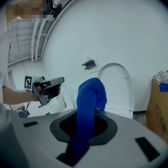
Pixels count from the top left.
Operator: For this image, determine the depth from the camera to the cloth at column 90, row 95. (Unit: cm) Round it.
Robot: 9
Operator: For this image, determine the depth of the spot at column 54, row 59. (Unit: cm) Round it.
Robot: 124
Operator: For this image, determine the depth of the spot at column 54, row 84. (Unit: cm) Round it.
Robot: 19
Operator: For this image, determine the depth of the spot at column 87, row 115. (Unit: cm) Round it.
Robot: 7
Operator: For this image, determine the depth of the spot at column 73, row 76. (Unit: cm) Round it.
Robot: 105
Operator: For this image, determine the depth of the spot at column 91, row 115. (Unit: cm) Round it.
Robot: 8
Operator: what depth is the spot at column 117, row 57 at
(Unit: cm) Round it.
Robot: 48
